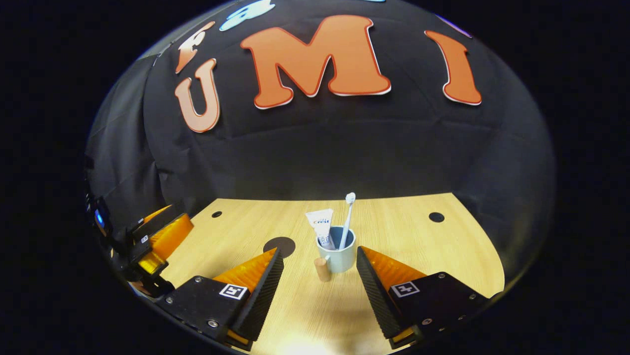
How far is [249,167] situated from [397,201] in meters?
0.605

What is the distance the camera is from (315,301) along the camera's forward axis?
0.240m

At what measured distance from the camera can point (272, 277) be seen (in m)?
0.101

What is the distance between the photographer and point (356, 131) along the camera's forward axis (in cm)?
45.2

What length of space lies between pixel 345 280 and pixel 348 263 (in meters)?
0.051

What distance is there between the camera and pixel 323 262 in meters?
0.256

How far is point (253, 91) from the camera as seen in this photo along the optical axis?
1.336 ft

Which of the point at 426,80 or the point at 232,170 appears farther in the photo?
the point at 232,170

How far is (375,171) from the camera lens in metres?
0.525

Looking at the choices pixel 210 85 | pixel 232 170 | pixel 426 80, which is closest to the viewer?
pixel 426 80

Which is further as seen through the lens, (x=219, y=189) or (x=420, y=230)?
(x=219, y=189)

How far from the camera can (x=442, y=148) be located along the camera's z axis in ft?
1.364

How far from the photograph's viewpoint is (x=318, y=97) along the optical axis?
40.4 cm

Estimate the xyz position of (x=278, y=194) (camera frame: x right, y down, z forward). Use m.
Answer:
(-0.156, 0.081, 0.672)

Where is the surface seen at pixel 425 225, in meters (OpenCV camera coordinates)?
(0.351, 0.171, 0.396)

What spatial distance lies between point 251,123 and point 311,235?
0.457m

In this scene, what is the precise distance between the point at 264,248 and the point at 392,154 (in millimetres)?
526

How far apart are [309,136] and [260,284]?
46.8 cm

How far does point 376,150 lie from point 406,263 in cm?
38.7

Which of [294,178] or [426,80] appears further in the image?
[294,178]

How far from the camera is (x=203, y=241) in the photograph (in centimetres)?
45.0

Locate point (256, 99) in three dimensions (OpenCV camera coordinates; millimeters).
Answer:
(-186, -278, 424)

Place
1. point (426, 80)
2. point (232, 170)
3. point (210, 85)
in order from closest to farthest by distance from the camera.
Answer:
point (426, 80), point (210, 85), point (232, 170)
